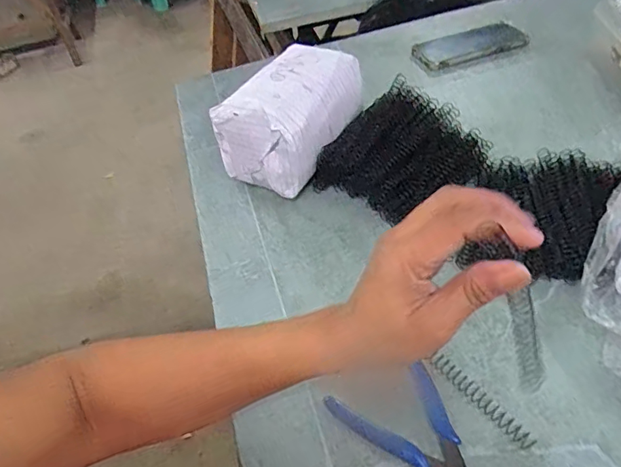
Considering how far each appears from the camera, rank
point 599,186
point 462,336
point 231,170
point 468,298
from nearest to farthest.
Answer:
point 468,298, point 462,336, point 599,186, point 231,170

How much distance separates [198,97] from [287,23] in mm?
685

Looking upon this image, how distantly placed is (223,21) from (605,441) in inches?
87.94

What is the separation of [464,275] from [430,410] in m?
0.168

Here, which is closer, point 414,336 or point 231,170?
point 414,336

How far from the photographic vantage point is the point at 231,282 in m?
0.498

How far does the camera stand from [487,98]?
70.6cm

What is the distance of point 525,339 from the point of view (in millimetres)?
412

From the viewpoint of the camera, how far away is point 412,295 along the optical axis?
25.3 centimetres

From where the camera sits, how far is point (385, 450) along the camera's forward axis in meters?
0.358

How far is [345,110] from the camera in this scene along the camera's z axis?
0.582 metres

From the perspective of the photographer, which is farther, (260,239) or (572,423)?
(260,239)

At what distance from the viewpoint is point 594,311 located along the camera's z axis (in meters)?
0.393

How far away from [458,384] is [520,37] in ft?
2.115

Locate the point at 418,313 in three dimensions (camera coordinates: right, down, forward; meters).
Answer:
(0.056, 0.042, 0.253)

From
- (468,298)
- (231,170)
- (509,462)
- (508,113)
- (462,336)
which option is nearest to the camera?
(468,298)

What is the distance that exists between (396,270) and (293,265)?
25.6 cm

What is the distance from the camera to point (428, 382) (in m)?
0.381

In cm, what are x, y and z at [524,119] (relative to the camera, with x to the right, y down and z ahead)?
(29.1, -15.4, 66.0)

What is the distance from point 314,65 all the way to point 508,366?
397 millimetres

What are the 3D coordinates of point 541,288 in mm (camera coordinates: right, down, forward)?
(210, 50, 442)

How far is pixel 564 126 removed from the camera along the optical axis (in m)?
0.633

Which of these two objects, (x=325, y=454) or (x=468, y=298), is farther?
(x=325, y=454)
